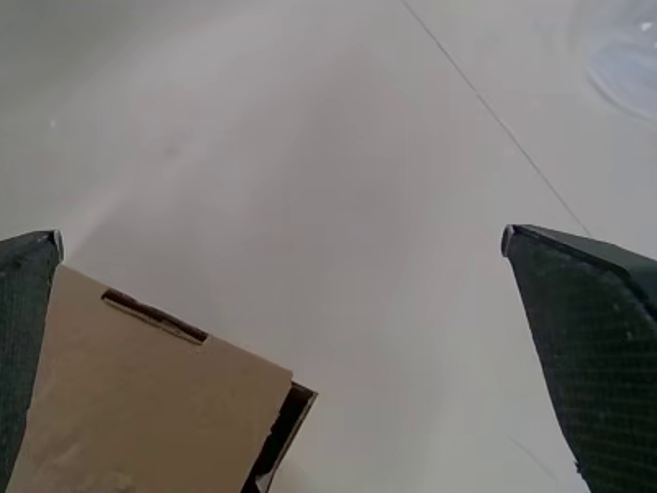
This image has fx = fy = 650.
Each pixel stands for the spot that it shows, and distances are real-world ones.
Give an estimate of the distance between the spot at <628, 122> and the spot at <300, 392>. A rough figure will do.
approx. 0.32 meters

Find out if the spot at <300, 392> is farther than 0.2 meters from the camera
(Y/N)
N

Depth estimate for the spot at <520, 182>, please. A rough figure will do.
approx. 0.33 meters

